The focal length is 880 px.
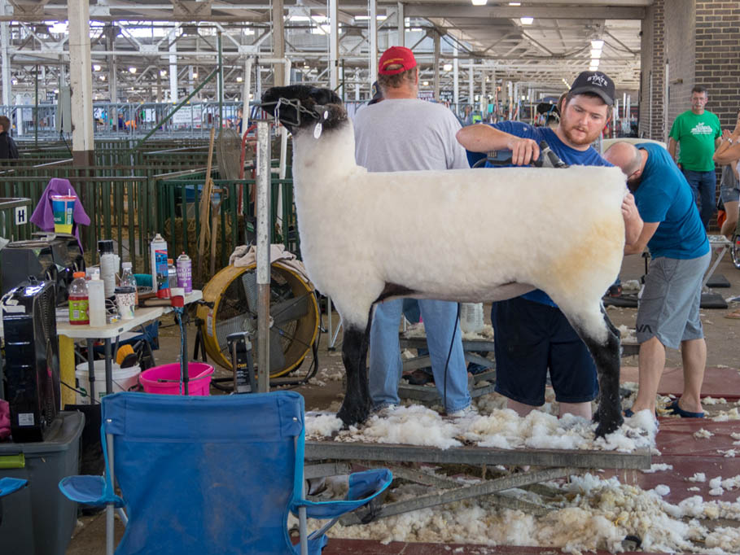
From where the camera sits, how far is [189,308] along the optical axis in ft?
26.7

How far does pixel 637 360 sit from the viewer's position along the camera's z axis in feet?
24.2

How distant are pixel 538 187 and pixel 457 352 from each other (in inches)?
64.6

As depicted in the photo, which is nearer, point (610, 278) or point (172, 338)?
point (610, 278)

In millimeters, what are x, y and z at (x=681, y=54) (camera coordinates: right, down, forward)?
(5534, -3953, 15698)

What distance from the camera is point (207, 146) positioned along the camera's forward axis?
18172 millimetres

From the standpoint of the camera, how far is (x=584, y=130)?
3.62 meters

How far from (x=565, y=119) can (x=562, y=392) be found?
1258mm

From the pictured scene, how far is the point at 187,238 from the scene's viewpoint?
29.9 ft

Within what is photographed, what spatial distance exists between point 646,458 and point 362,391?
1.15 m

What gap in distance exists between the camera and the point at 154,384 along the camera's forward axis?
471 centimetres

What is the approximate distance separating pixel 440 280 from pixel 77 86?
8.60m

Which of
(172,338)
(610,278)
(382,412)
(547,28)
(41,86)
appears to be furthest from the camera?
(41,86)

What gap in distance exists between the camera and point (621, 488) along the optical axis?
3.97 m

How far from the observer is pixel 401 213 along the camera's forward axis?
330cm

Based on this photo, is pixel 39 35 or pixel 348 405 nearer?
pixel 348 405

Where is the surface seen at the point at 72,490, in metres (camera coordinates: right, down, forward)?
(-0.92, 0.66, 2.69)

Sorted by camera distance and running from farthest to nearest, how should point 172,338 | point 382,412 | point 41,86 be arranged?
point 41,86
point 172,338
point 382,412

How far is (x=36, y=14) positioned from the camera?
1623 centimetres

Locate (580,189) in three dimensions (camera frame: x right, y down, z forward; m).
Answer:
(0.76, -0.32, 3.18)

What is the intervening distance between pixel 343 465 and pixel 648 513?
1326 millimetres

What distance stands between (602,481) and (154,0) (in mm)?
20983

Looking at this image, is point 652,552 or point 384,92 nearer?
point 652,552
